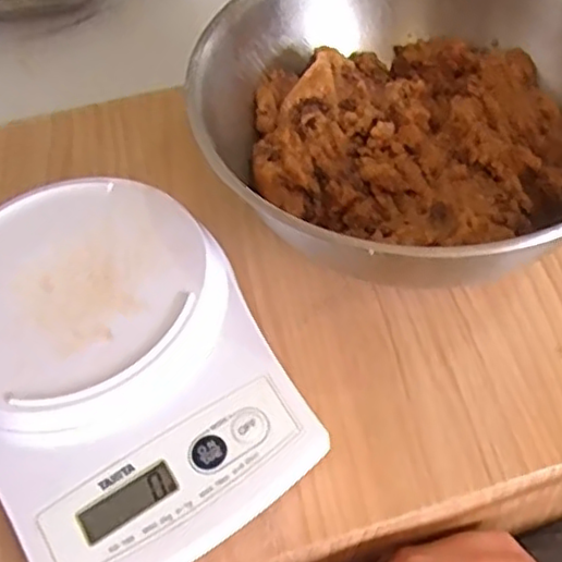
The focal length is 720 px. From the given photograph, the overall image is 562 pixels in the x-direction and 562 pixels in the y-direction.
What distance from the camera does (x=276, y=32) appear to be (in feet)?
1.28

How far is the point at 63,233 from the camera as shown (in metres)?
0.34

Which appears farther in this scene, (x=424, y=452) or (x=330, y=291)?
(x=330, y=291)

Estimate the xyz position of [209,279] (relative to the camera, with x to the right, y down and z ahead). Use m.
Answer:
(-0.032, -0.001, 0.330)

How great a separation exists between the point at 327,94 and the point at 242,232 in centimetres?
8.8

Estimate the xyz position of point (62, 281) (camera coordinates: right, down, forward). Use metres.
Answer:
(-0.096, 0.000, 0.330)

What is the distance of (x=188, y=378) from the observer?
31.7cm

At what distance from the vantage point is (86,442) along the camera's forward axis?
30.9 centimetres

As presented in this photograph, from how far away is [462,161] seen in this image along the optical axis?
356 mm

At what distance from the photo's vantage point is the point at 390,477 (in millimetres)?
314

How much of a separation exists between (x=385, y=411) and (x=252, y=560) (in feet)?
0.28

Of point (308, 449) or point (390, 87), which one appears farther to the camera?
point (390, 87)

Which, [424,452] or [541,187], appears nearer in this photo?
[424,452]

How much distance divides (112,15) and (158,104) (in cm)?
12.3

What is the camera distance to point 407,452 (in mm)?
320

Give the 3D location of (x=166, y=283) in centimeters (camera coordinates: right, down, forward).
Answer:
(-5.1, 0.1, 32.9)

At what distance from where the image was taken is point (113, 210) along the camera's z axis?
1.156 feet

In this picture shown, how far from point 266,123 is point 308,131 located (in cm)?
2.7

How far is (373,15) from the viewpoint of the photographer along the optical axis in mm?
409

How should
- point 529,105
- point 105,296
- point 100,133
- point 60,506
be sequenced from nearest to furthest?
point 60,506
point 105,296
point 529,105
point 100,133

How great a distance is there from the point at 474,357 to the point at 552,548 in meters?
0.11

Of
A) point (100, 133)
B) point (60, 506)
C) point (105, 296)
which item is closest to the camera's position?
point (60, 506)

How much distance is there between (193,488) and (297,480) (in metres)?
0.04
